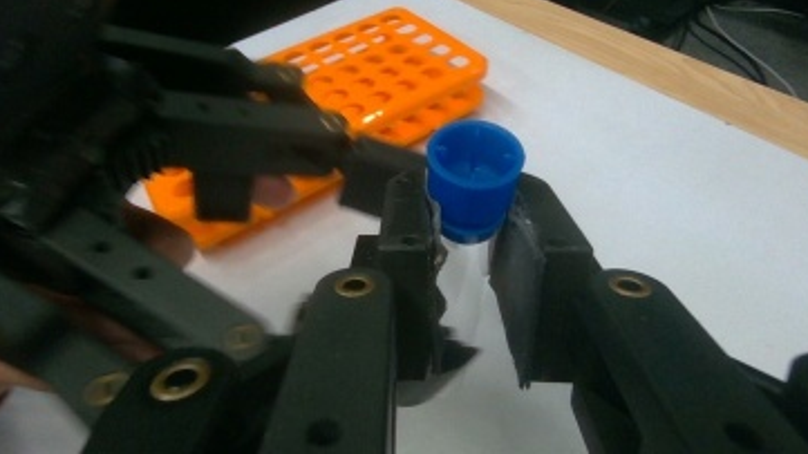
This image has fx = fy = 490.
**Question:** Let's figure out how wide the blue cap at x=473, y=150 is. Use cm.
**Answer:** Just about 1.3 cm.

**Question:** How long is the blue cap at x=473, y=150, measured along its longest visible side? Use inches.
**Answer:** It's about 0.8 in long.

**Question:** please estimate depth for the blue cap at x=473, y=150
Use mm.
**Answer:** Somewhere near 75 mm.

